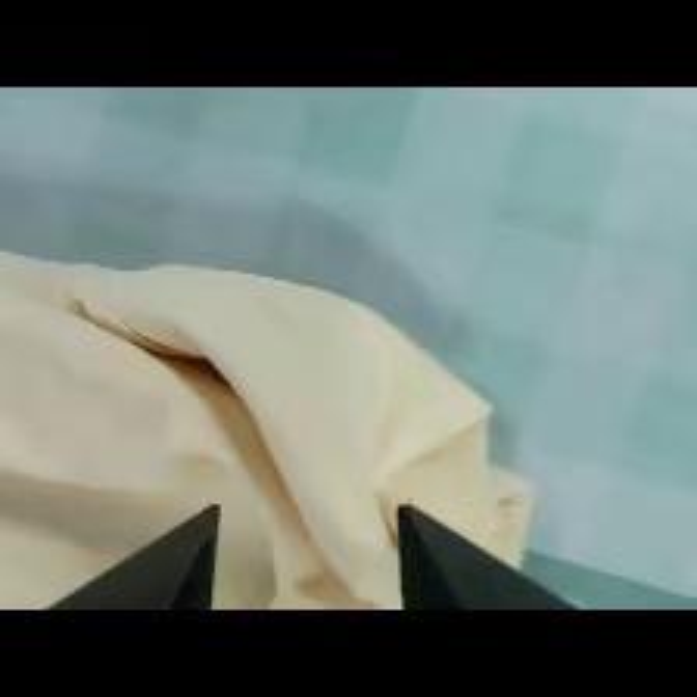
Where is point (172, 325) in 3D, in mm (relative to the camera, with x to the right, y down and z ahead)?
(-44, -21, 244)

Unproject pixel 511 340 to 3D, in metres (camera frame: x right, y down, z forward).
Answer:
(0.080, -0.018, 0.271)

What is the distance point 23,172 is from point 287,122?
10.7cm

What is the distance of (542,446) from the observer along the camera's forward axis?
27.4 centimetres

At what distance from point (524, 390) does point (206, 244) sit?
0.443ft

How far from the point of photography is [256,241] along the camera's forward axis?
0.908ft

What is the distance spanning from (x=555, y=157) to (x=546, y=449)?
10.9 cm

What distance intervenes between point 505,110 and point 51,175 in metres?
0.176

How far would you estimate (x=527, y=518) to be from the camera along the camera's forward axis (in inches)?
10.79

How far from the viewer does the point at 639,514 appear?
0.273 metres

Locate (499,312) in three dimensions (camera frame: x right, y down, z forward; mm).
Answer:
(75, -28, 270)

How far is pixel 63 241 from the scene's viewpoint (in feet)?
0.931

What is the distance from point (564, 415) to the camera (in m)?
0.272

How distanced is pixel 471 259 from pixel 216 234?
9.8 centimetres

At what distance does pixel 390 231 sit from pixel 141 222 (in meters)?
0.097

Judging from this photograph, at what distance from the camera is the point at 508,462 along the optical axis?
0.275m

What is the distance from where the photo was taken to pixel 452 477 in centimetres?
26.3

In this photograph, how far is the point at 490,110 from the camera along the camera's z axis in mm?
263
